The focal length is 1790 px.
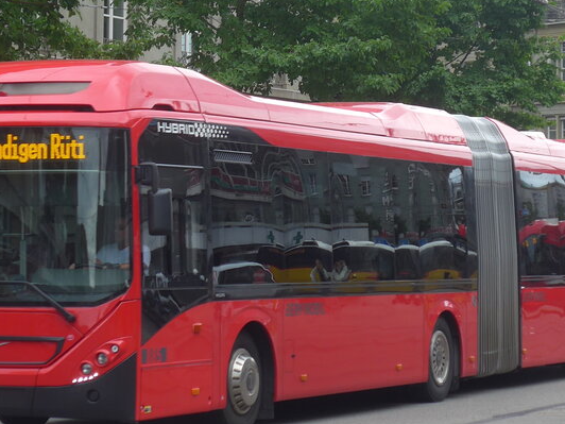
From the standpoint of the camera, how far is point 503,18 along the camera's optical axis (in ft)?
128

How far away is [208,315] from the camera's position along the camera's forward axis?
14.3m

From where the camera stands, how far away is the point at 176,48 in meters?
34.0

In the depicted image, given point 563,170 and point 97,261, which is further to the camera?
point 563,170

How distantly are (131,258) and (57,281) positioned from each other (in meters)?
0.57

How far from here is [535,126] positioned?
39755 mm

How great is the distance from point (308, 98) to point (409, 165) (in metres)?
16.1

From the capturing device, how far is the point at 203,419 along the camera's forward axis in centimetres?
1524

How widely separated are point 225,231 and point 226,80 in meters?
13.1

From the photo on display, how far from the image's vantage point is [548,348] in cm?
2175

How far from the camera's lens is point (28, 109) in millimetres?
13488

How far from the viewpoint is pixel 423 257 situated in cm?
1846

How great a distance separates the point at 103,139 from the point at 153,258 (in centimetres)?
99

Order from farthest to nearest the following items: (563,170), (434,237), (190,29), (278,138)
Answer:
1. (190,29)
2. (563,170)
3. (434,237)
4. (278,138)

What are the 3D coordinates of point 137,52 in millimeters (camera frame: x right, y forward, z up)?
(-2133, 26232, 2342)

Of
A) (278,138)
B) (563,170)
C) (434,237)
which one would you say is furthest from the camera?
(563,170)

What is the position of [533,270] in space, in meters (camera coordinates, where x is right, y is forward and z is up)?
(2.95, 21.30, -0.68)

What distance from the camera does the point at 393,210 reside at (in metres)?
17.8

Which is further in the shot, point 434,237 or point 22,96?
point 434,237

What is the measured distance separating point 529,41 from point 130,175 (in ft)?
89.4

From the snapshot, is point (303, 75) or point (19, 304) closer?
point (19, 304)

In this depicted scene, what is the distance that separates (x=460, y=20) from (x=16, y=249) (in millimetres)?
25935

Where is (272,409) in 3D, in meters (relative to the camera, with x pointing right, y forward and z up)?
(-0.09, 15.51, -1.69)
